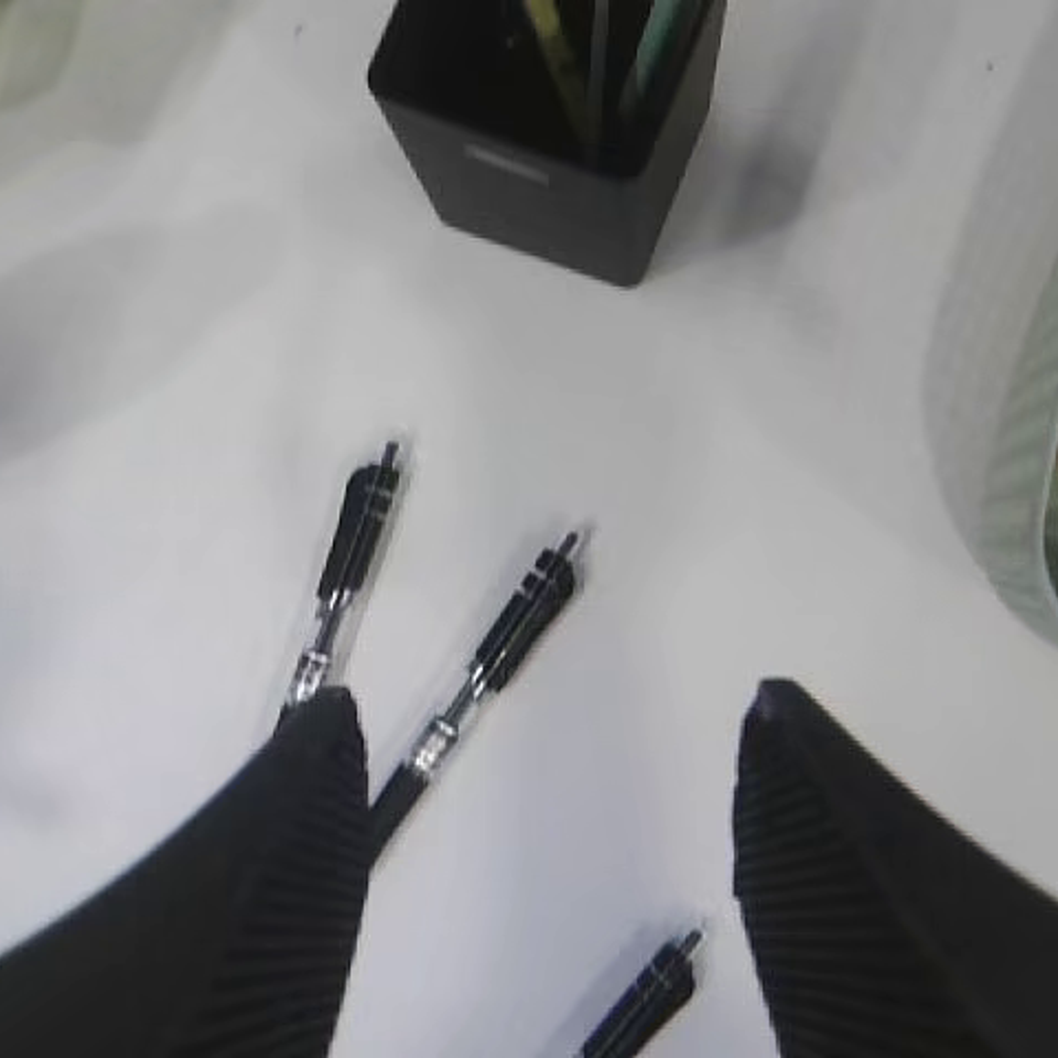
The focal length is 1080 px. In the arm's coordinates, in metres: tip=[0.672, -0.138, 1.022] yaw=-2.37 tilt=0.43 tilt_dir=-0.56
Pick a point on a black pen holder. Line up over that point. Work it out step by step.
Black pen holder: pixel (457, 78)
Spot straight below the gripper: (605, 555)
Gap right in the picture: about -0.042 m
Gap up in the picture: about 0.144 m
Picture right, in the arm's axes = (cos(yaw), sin(yaw)) = (cos(-2.37), sin(-2.37)) = (-0.717, -0.697)
Picture up, in the arm's axes = (-sin(yaw), cos(yaw)) = (0.697, -0.717)
Move = gap right * picture right + gap up * picture up = -0.042 * (-0.717, -0.697) + 0.144 * (0.697, -0.717) = (0.130, -0.074) m
Target = tip + move = (0.672, -0.138) + (0.130, -0.074) = (0.802, -0.212) m
Distance to move = sqrt(0.130^2 + (-0.074)^2) = 0.150 m
Lined up to begin with (within 0.02 m)? 0.150 >= 0.02, so no
